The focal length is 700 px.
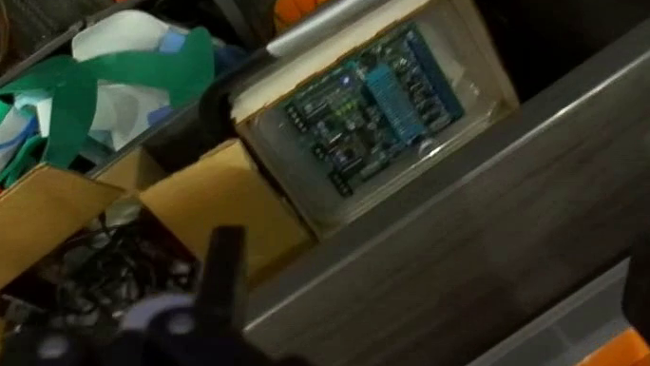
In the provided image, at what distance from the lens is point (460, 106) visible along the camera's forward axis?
581 millimetres

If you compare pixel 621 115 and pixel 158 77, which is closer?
pixel 621 115

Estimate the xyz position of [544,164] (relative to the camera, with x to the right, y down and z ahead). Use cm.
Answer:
(9.4, -0.8, 30.2)

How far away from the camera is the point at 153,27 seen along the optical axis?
34.26 inches

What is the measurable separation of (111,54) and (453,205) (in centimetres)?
68.3

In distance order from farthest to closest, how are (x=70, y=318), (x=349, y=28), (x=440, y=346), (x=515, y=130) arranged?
1. (x=70, y=318)
2. (x=349, y=28)
3. (x=440, y=346)
4. (x=515, y=130)

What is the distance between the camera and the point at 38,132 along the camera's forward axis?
834mm

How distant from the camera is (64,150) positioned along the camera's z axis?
80.3cm

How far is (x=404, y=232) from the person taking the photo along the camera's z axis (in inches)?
11.86

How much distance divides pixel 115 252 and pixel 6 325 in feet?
0.382

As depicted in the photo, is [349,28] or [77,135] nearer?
[349,28]

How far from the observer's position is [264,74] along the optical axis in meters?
0.555

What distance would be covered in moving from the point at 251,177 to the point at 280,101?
0.223 feet

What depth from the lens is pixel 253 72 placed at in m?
0.556

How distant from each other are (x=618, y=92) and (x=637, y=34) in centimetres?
3.1

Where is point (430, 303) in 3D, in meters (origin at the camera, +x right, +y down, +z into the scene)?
(0.048, 0.055, 0.321)

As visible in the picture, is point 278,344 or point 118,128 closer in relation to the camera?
point 278,344

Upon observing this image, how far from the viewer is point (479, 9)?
0.568 metres

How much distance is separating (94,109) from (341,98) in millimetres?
438

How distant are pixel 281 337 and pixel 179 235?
0.962 feet

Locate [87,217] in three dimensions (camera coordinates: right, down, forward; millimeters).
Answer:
(-193, 28, 565)

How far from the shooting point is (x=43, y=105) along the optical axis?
0.832 m

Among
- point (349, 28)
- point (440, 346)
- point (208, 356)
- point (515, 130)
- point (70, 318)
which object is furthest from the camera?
point (70, 318)
